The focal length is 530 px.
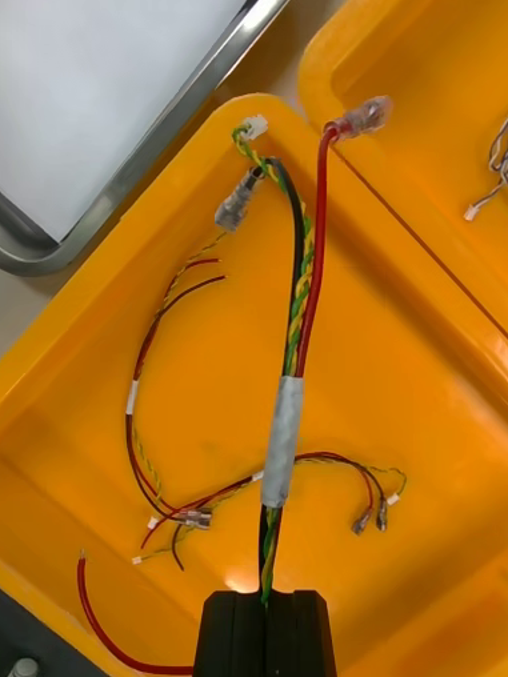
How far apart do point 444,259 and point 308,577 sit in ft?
0.81

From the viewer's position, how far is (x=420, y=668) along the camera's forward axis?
0.34m

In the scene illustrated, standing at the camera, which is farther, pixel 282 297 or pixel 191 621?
pixel 191 621

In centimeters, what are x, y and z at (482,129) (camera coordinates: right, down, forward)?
(12.8, -11.7, 29.4)

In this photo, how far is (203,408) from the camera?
0.35 meters

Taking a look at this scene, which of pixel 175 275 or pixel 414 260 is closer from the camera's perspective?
pixel 414 260

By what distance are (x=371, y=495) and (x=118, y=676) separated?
7.70 inches

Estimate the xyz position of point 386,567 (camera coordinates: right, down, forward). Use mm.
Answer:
(93, 162, 365)

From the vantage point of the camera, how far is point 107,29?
29.6 cm

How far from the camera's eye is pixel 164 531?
0.37 meters

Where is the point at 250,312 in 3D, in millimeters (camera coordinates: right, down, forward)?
(-2, -16, 329)

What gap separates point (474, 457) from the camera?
13.43 inches

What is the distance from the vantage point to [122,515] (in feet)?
1.21

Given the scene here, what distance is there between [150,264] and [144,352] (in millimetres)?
64

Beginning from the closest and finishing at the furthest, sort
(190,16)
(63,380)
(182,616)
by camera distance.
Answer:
(190,16) < (63,380) < (182,616)

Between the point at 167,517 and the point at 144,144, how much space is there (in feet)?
0.78

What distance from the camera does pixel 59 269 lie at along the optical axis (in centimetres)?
30.5

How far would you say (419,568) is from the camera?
36.4cm

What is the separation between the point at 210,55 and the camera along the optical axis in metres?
0.29

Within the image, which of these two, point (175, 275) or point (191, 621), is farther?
point (191, 621)

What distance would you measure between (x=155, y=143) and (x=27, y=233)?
0.318 ft

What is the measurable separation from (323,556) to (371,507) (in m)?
0.05

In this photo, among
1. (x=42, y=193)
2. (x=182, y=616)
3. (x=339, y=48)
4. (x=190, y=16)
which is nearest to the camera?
(x=339, y=48)
